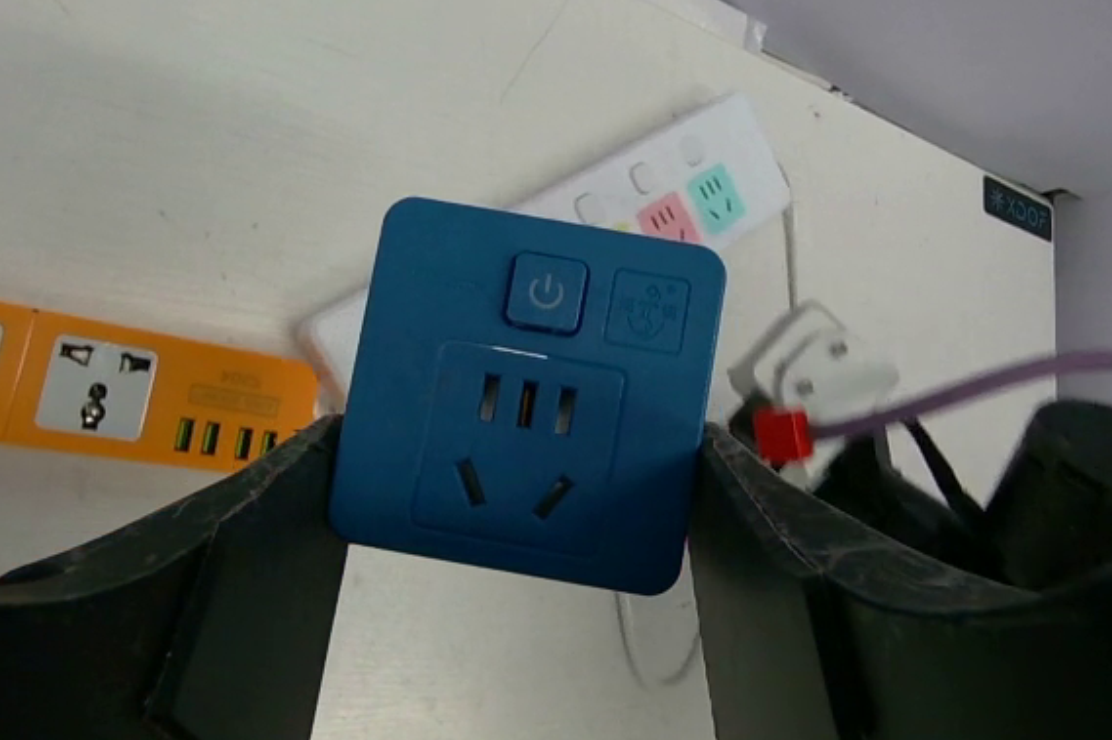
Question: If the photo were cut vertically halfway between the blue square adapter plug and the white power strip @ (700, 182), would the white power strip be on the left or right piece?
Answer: right

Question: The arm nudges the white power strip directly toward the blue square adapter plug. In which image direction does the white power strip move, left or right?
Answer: left

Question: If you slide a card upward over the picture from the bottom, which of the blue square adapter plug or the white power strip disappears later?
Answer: the white power strip

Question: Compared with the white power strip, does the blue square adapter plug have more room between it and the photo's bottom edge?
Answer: no

